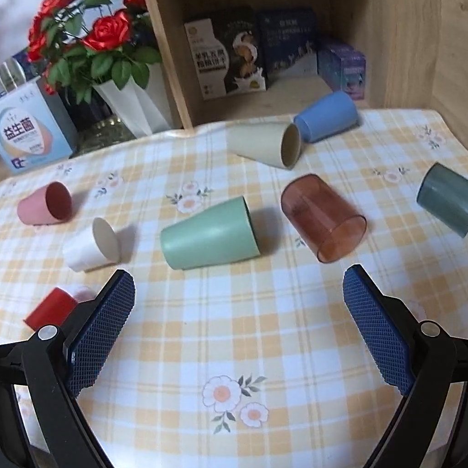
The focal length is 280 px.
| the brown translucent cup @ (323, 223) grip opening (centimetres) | 6.6 |
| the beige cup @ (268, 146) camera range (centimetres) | 41.3 |
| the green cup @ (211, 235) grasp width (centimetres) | 6.3 |
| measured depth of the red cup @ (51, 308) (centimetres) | 26.2 |
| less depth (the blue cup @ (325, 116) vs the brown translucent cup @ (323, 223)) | brown translucent cup |
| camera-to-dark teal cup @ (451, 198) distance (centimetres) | 28.4 |
